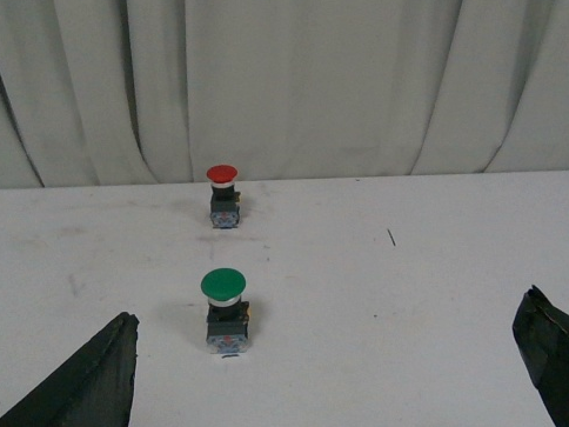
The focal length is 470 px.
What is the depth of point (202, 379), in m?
0.409
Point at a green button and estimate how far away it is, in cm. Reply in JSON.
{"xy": [221, 285], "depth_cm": 40.1}
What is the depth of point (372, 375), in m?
0.410
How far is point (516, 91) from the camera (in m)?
0.653
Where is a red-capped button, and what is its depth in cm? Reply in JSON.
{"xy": [225, 173], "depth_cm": 58.3}
